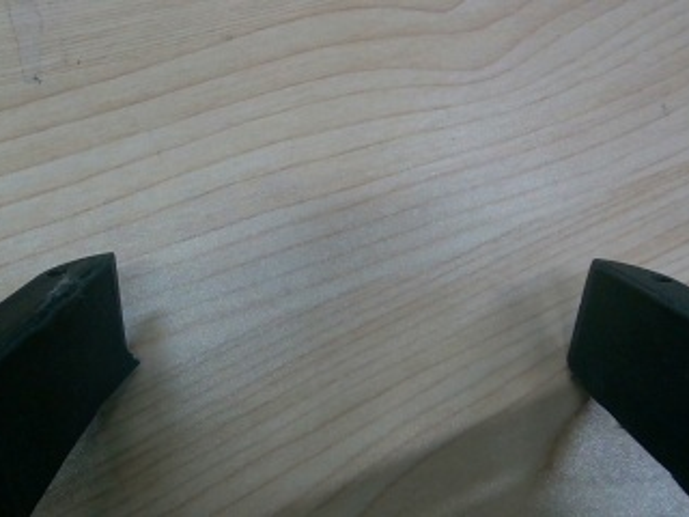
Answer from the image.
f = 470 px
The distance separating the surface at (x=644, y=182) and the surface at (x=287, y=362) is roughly 100 millimetres.
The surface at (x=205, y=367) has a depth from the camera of 95 millimetres.
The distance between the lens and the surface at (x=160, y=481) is 86 millimetres.
